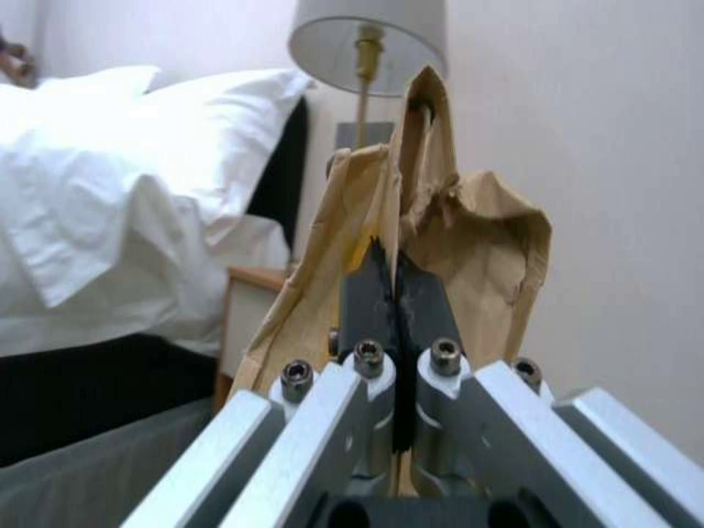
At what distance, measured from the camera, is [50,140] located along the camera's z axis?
474mm

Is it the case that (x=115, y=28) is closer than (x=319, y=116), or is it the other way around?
(x=319, y=116)

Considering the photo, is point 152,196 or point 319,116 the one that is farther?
point 319,116

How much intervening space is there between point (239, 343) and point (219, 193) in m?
0.280

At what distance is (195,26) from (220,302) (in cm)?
94.0

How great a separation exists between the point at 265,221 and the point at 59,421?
53.9cm

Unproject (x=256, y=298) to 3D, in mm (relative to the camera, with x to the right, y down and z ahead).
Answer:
(-182, 45, 671)

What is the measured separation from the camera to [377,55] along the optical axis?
2.201 ft

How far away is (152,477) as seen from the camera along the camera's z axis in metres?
0.683

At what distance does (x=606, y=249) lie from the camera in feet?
2.264

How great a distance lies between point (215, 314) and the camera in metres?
0.772

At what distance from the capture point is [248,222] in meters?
0.905

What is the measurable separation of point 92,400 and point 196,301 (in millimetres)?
217

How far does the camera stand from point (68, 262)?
1.538 ft

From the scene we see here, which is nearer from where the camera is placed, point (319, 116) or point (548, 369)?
point (548, 369)

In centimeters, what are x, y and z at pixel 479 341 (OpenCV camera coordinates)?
(5.8, 2.6, 16.3)

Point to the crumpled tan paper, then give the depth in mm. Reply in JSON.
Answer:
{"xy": [455, 241], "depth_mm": 165}

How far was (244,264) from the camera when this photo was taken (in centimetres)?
87.3
